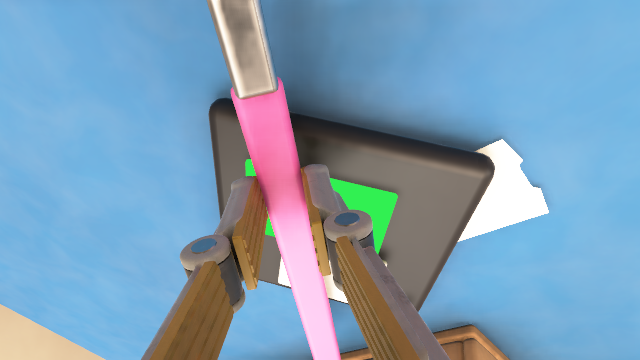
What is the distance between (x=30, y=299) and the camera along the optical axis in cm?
47.5

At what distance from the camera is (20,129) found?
0.27 m

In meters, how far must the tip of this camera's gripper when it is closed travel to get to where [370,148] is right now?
0.06

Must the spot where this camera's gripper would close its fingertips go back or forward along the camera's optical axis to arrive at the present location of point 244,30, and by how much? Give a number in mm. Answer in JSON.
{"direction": "back", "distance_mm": 41}

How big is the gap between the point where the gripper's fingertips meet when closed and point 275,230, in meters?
0.03

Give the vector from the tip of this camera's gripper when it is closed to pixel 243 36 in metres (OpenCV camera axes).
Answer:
(-0.011, -0.065, -0.039)

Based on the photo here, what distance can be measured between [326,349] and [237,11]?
9.92 inches

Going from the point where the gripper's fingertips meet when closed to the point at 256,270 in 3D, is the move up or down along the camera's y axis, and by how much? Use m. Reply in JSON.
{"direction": "down", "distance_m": 0.022}

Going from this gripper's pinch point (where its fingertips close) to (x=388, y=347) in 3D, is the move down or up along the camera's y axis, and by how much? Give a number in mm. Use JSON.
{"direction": "down", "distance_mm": 23}

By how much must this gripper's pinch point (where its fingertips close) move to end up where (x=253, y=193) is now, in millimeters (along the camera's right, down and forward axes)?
(-13, -7, -6)

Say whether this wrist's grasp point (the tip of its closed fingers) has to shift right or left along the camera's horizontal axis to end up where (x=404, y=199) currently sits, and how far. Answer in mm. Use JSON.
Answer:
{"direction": "right", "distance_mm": 65}

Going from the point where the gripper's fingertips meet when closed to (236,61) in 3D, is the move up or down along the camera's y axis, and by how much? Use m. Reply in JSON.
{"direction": "up", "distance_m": 0.057}

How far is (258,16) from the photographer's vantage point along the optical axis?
12.9 cm

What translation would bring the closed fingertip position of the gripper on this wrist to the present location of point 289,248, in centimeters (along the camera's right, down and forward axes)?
(-0.1, 2.6, 3.8)

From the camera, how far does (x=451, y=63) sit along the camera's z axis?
0.573 ft

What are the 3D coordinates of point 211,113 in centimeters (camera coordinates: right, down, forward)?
(-6.0, -3.7, 20.3)

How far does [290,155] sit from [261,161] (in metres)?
0.01

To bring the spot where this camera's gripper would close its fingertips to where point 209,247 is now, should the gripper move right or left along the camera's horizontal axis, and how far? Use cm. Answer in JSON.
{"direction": "left", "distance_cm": 2.0}

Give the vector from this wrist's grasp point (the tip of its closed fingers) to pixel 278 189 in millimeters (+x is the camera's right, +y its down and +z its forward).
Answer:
(-4, -8, 11)

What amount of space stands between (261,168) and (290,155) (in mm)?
15
